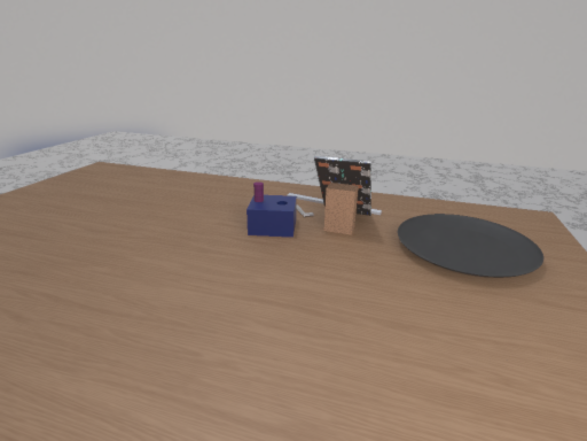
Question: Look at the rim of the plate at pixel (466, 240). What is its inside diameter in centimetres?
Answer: 25.6 cm.

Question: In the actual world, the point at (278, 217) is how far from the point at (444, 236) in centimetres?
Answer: 35.1 cm.

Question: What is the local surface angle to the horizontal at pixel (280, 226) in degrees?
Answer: 90°.

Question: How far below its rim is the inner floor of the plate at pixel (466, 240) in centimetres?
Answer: 1.8 cm.

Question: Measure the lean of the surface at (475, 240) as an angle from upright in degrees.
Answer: 90°.

